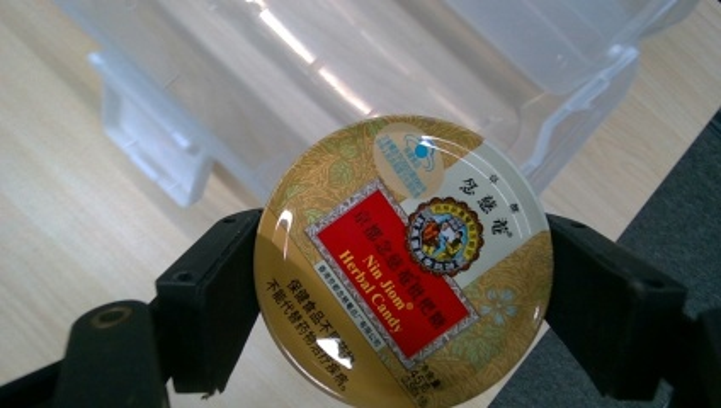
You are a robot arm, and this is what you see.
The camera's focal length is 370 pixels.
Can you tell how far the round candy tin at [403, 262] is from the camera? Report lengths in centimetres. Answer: 7.3 centimetres
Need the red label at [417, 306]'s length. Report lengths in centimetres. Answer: 3.1 centimetres
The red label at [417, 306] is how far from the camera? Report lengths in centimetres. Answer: 7.3 centimetres
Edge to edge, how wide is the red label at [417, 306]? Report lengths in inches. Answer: 0.5 inches
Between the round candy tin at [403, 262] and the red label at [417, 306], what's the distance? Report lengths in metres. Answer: 0.009 metres
